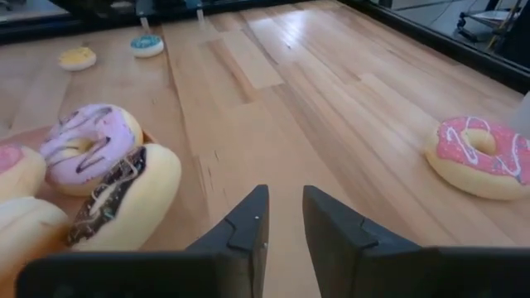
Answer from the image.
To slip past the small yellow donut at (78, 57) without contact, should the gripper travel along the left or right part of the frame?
Right.
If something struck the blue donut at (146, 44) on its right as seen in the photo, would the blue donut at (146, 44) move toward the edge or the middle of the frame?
The edge.
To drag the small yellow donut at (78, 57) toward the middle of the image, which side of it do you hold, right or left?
Right.
